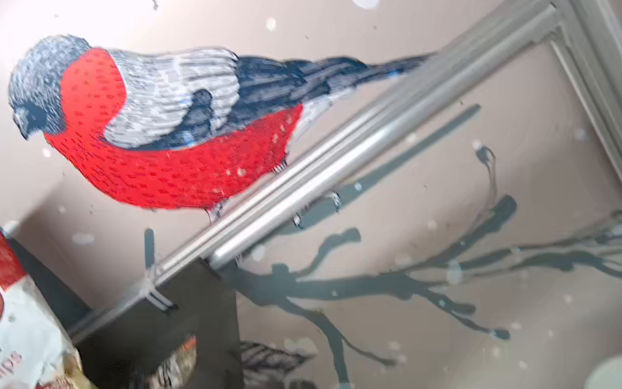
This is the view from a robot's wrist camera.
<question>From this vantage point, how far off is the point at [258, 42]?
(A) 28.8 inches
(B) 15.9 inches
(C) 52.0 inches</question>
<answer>B</answer>
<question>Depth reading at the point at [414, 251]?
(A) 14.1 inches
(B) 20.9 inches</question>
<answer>B</answer>
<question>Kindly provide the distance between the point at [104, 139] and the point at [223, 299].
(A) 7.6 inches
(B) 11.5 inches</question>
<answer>A</answer>
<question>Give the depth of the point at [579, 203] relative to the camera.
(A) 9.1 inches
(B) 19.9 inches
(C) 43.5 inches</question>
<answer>B</answer>
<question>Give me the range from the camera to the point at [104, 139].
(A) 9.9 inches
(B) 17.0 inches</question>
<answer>B</answer>
